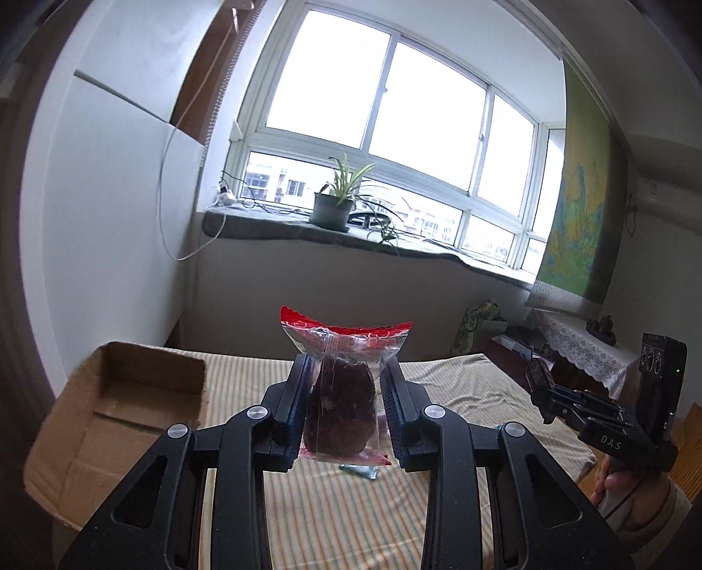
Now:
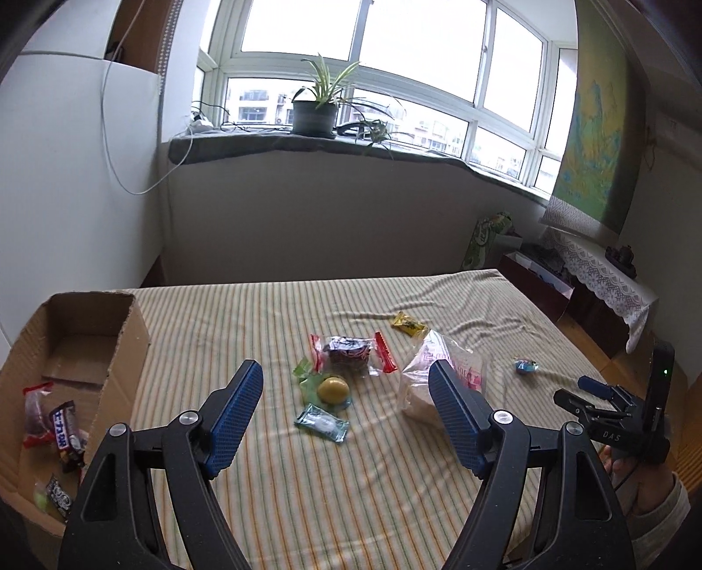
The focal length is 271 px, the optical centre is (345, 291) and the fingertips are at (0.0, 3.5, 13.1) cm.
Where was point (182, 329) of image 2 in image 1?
[235, 393]
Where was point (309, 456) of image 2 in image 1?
[352, 488]
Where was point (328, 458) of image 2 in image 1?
[366, 489]
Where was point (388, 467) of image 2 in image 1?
[407, 495]
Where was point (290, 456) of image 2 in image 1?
[339, 489]
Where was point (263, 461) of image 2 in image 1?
[319, 492]
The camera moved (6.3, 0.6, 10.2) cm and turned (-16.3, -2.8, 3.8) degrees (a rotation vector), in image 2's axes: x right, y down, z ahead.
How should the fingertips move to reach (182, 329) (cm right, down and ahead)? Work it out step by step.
In image 1: (235, 393)
Lens distortion: too large to triangulate
Depth by eye ≈ 27.9 cm
Right of the camera ≈ -19.6 cm
Down from the camera ≈ 4.6 cm
From the fingertips = (right, down, depth) − fingertips = (-19.6, 4.6, 27.9) − (0.0, 3.5, 13.1) = (-19.6, 1.1, 14.8) cm
Would the fingertips close on that exact spot? no
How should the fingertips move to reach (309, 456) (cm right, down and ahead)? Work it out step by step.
In image 1: (352, 488)
Lens distortion: too large to triangulate
Depth by eye ≈ 19.1 cm
Right of the camera ≈ -2.9 cm
Down from the camera ≈ 13.5 cm
From the fingertips = (right, down, depth) − fingertips = (-2.9, 13.5, 19.1) − (0.0, 3.5, 13.1) = (-2.9, 10.0, 6.0) cm
Would the fingertips close on that exact spot? no
